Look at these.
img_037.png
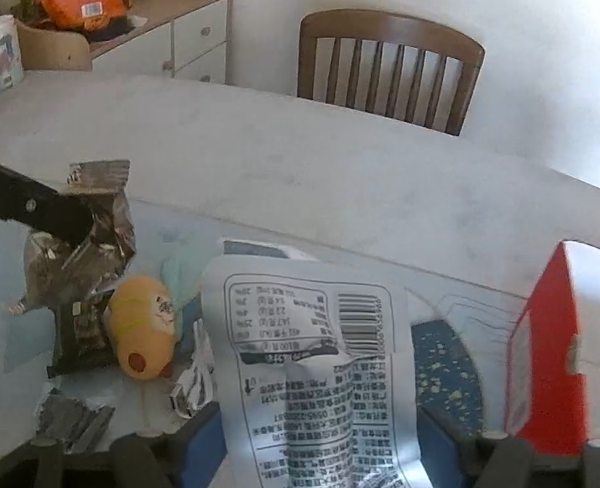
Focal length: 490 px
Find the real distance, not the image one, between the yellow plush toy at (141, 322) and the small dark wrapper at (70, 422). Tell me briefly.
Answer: About 80 mm.
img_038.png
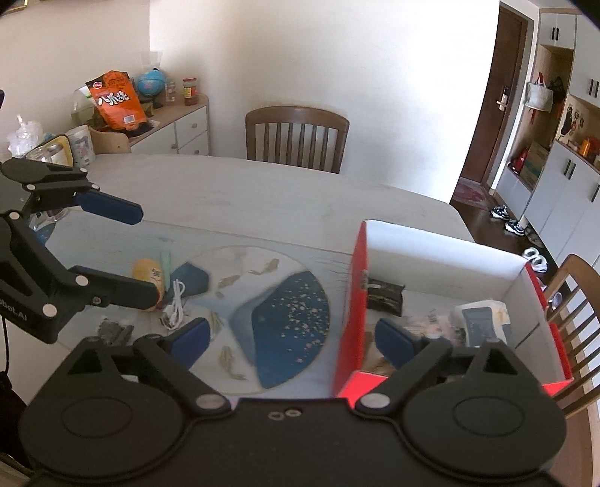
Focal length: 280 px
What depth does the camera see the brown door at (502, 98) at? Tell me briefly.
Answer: About 1856 mm from the camera.
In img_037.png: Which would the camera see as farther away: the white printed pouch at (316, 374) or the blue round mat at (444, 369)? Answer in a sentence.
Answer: It would be the blue round mat.
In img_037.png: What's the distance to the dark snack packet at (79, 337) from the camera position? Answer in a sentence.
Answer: That's 314 mm.
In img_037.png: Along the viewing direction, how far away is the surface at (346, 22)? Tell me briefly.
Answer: Roughly 1083 mm from the viewpoint.
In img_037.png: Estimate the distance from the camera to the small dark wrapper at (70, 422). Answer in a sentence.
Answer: It's roughly 263 mm from the lens.
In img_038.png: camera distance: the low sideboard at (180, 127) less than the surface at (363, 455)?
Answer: No.
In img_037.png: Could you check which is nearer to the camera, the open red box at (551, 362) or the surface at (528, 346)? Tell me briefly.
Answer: the open red box at (551, 362)
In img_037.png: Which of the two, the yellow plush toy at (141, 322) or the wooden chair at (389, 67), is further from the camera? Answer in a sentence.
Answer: The wooden chair is farther.
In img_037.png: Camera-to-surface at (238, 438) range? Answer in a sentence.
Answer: Its depth is about 132 mm.
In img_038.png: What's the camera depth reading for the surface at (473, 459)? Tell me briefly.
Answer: Maybe 33 mm.
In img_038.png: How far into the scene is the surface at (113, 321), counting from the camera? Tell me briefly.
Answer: About 322 mm.
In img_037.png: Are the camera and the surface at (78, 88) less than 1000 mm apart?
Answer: Yes.
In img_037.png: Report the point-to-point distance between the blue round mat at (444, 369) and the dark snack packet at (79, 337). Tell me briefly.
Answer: approx 266 mm
